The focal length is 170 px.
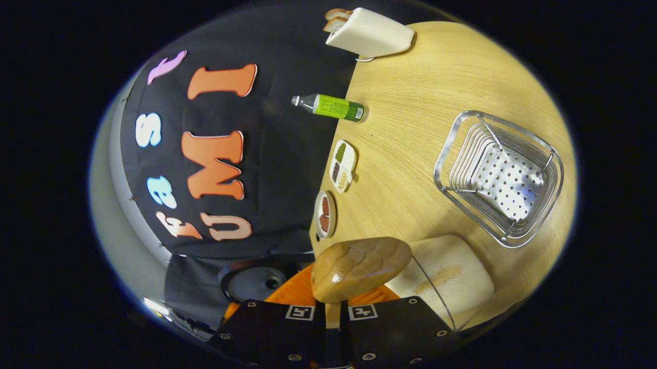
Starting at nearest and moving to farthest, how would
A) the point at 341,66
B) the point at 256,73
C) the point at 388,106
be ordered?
the point at 388,106
the point at 256,73
the point at 341,66

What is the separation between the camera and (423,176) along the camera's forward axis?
241 mm

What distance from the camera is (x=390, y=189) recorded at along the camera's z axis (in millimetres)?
323

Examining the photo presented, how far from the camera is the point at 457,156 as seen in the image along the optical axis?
175 millimetres

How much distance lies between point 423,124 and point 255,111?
600mm

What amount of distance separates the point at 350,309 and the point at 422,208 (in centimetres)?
22.8

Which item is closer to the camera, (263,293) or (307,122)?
(263,293)

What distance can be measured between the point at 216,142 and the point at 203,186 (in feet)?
0.904

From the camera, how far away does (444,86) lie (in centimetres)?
16.8

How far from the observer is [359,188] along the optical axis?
17.50 inches

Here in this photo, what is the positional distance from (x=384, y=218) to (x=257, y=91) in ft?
2.189

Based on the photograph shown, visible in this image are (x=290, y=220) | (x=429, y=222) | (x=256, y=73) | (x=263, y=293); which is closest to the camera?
(x=429, y=222)

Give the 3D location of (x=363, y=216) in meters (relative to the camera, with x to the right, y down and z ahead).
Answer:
(0.087, 0.084, 0.416)

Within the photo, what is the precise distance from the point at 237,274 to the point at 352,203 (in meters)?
0.395

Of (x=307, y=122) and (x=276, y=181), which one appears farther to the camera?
(x=276, y=181)

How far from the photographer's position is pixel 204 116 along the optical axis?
47.1 centimetres

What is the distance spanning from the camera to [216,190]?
0.690 metres

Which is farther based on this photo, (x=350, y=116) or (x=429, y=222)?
(x=350, y=116)

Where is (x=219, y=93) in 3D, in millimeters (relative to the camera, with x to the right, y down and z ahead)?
(-447, -439, 439)

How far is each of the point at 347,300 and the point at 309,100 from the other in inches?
17.29

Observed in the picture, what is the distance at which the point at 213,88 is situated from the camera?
1.359 ft

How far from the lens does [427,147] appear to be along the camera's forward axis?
0.758ft

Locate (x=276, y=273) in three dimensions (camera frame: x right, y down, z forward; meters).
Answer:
(-0.151, 0.276, 0.389)
